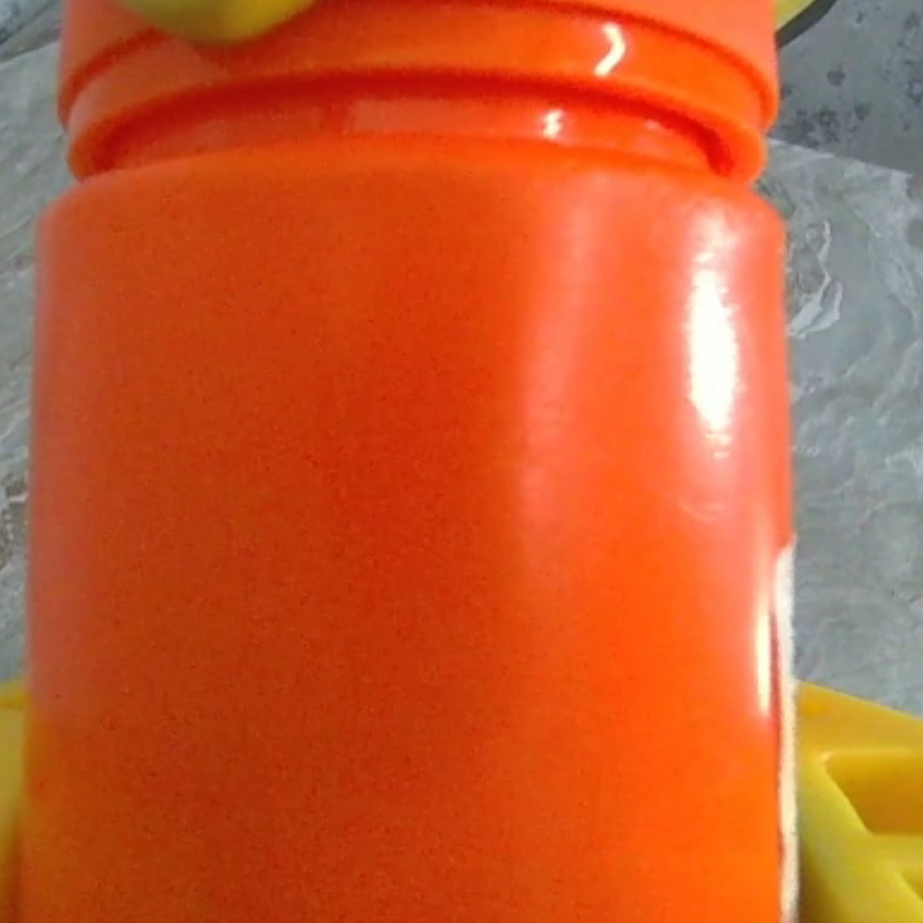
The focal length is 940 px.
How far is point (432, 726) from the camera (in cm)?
4.5
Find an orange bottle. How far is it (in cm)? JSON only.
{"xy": [411, 459], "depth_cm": 4.5}
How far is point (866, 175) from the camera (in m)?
0.578
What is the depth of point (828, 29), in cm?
61.3
